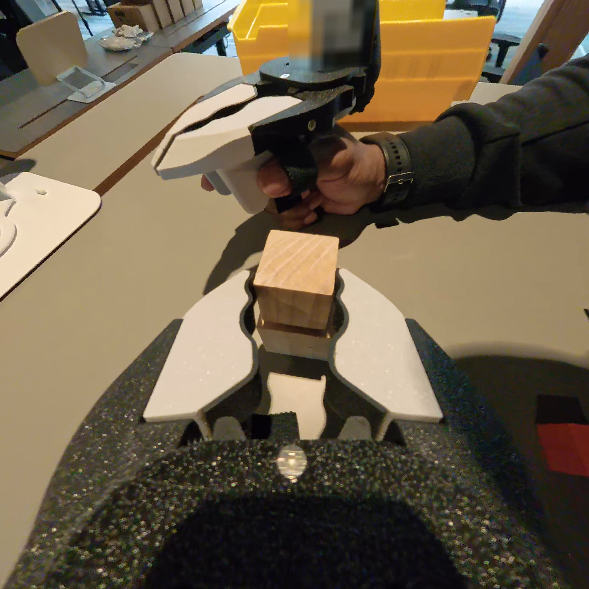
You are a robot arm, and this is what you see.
Along the camera's viewing axis, the grey table at 127,286 is 23.2 centimeters out.
In camera coordinates, the point at 119,25 has a depth of 179.7 centimeters.
From the viewpoint of this photo, the paler wooden cube at 293,342 is 16.2 centimeters away.
In camera coordinates, the point at 401,348 has a depth of 8.2 centimeters.
The z-distance from the camera to the point at 173,148 is 13.5 centimeters.
Straight-line distance, the grey table at 127,286 to the paler wooden cube at 293,342: 17.5 centimeters.
The point at 322,414 lies at roughly 17.2 centimeters from the camera.
